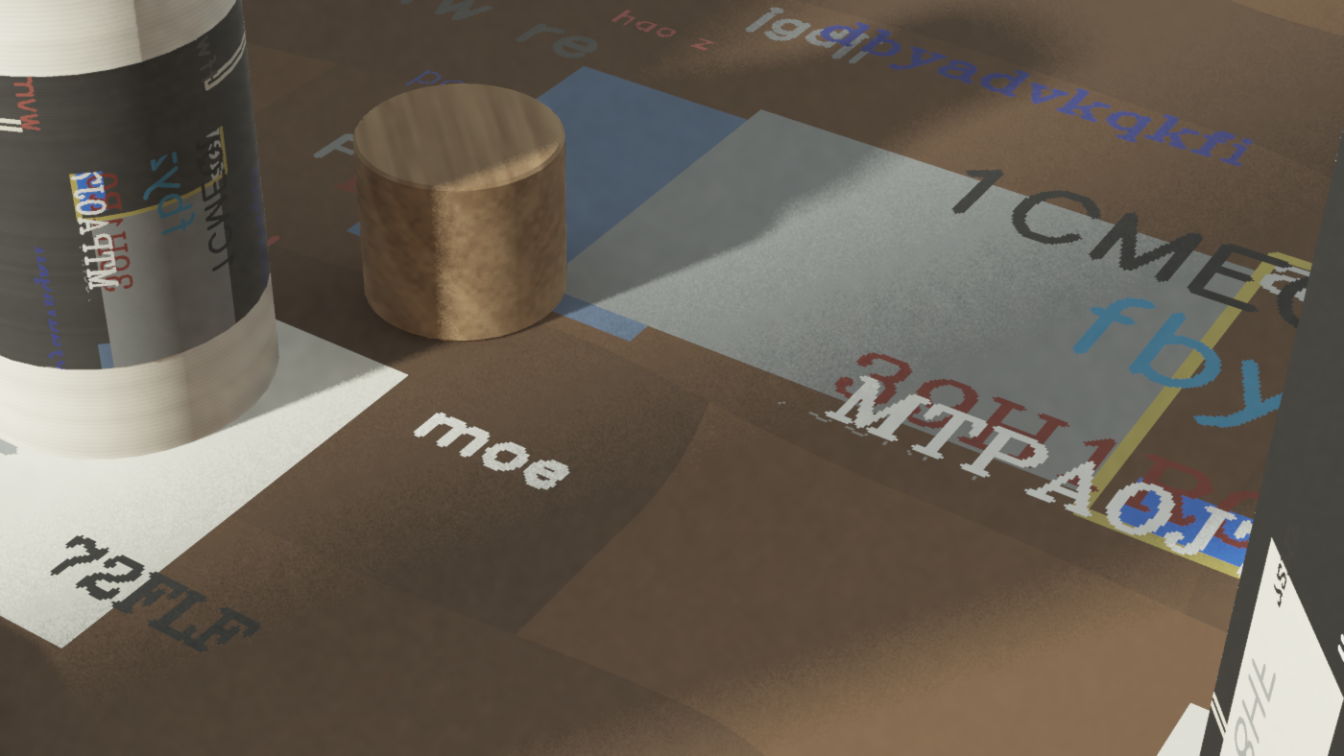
distance from camera to the cylinder at (x=462, y=210):
0.31 m
depth order the spot at pixel (x=571, y=148) vs the spot at pixel (x=410, y=301) - farther:
The spot at pixel (x=571, y=148)
the spot at pixel (x=30, y=397) distance to camera:
0.29 m
the spot at pixel (x=1229, y=647) z-depth:
0.17 m
viewer distance to the spot at pixel (x=271, y=240):
0.34 m
